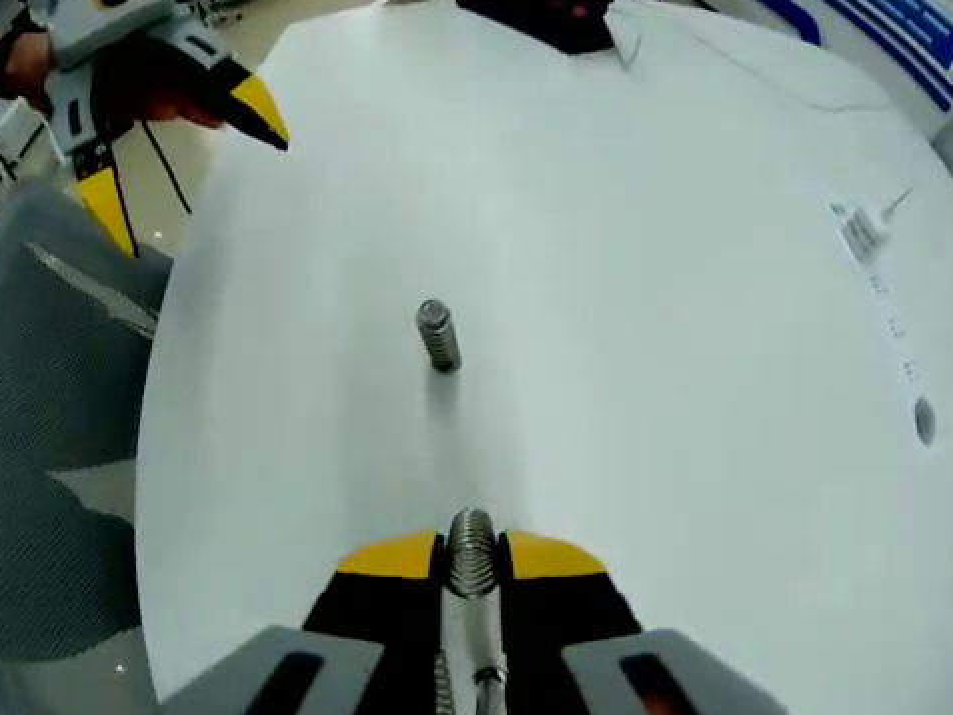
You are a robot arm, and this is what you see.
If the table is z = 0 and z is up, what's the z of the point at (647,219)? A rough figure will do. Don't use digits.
Zero millimetres
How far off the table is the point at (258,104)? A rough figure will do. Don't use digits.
One hundred nine millimetres
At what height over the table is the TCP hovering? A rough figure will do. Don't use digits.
Seventy-one millimetres
